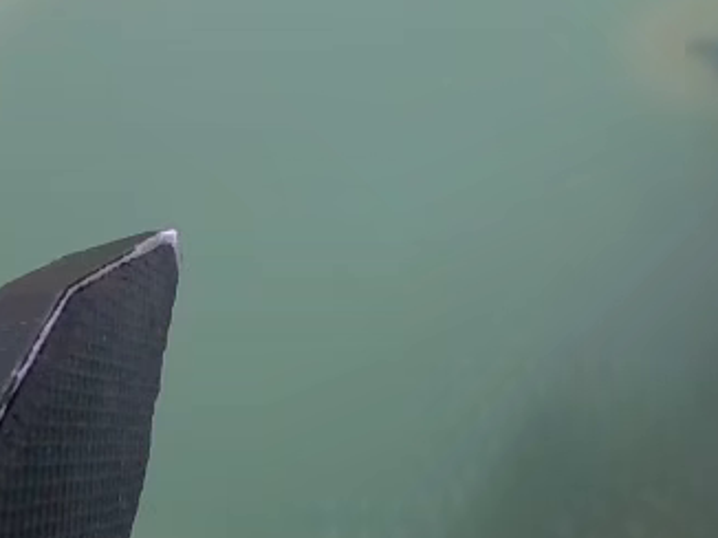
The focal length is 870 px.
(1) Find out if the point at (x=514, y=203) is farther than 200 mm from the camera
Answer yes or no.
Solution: No
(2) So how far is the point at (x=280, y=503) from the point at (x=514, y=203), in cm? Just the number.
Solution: 6.7
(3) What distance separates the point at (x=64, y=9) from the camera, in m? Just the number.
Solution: 0.191
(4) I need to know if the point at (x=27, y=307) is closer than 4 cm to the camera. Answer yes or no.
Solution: No
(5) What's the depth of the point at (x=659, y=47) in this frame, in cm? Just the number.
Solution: 18.1
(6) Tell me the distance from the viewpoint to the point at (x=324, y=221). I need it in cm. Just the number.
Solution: 15.4
